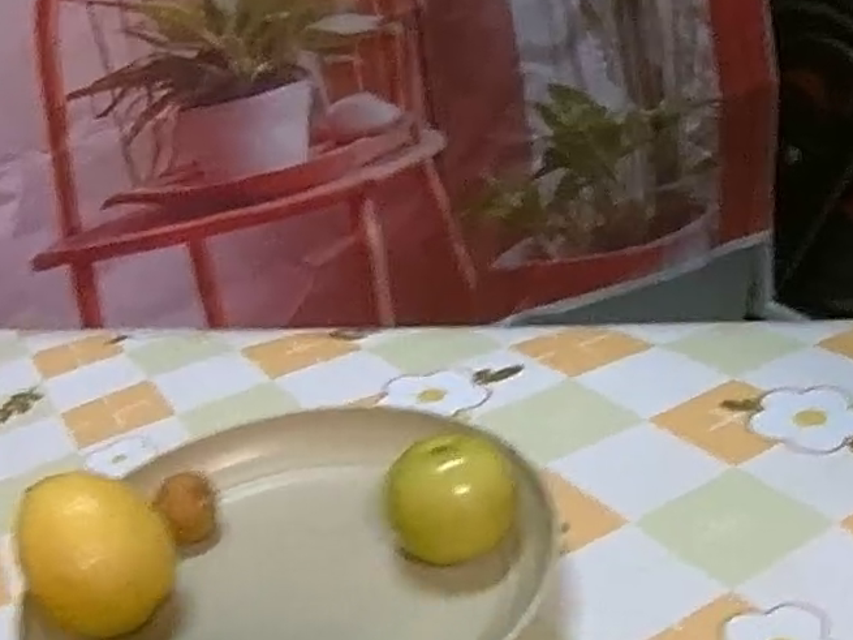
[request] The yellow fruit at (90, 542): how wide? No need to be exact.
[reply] 6 centimeters
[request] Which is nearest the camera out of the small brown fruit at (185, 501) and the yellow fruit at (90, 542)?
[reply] the yellow fruit
